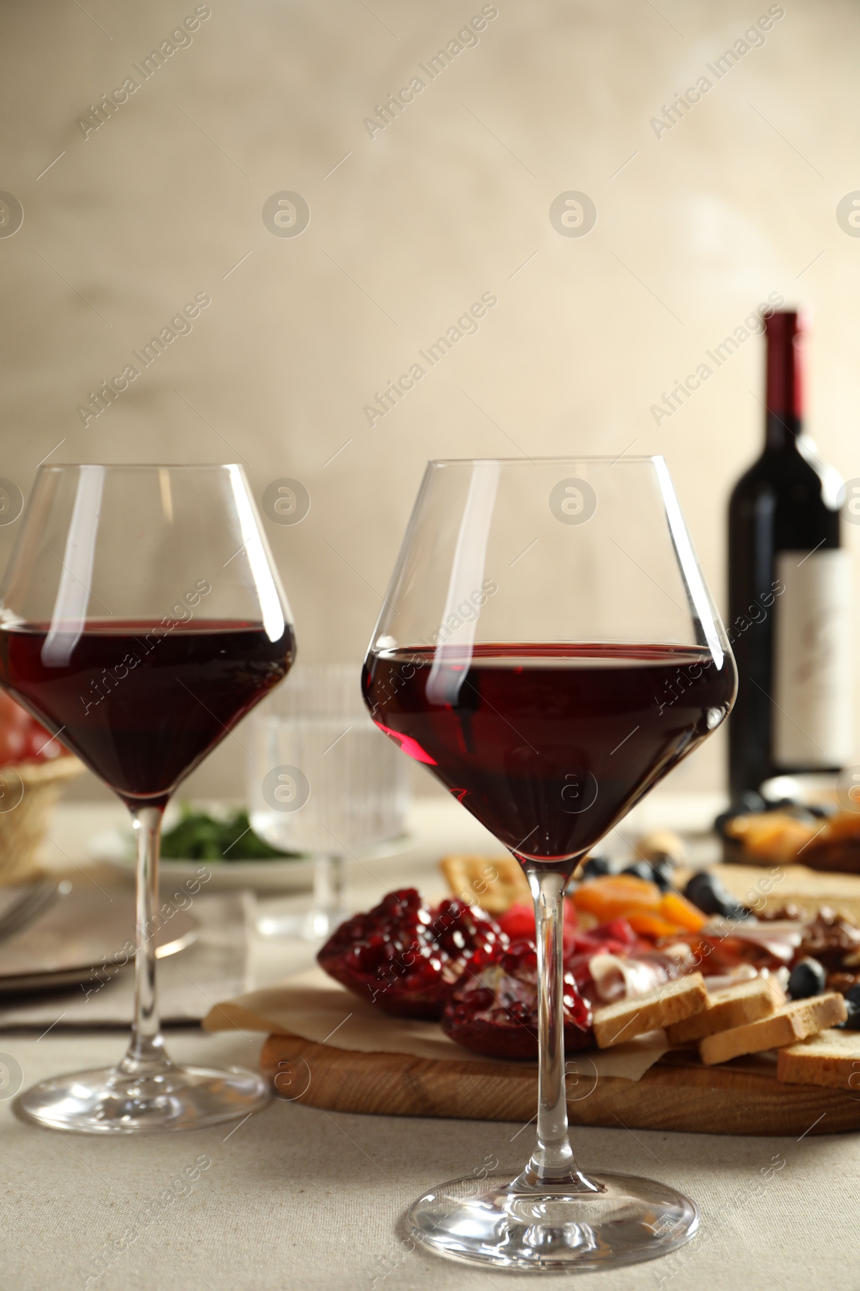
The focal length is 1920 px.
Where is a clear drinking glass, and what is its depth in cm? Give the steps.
Pixel: (551, 760)
Edge pixels: (544, 463), (551, 1264)
Apparent size = √((551 − 544)² + (1264 − 463)²) = 801 px
True size ≈ 23.3 cm
Depth = focal length × true size ÷ apparent size = 1920 × 23.3 ÷ 801 = 55.9 cm
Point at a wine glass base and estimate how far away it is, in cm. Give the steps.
Pixel: (553, 1223)
Edge pixels: (409, 1223), (697, 1223)
Apparent size = 697 − 409 = 288 px
True size ≈ 8.2 cm
Depth = focal length × true size ÷ apparent size = 1920 × 8.2 ÷ 288 = 54.7 cm
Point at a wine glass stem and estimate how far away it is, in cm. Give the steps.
Pixel: (551, 1040)
Edge pixels: (548, 872), (553, 1182)
Apparent size = √((553 − 548)² + (1182 − 872)²) = 310 px
True size ≈ 9.0 cm
Depth = focal length × true size ÷ apparent size = 1920 × 9.0 ÷ 310 = 55.7 cm
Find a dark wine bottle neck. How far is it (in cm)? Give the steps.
Pixel: (784, 381)
Edge pixels: (781, 451), (786, 310)
Apparent size = √((786 − 781)² + (451 − 310)²) = 141 px
True size ≈ 8.3 cm
Depth = focal length × true size ÷ apparent size = 1920 × 8.3 ÷ 141 = 113.0 cm
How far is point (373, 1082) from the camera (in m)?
0.645
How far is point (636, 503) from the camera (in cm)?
55.6
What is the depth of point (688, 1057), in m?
0.645
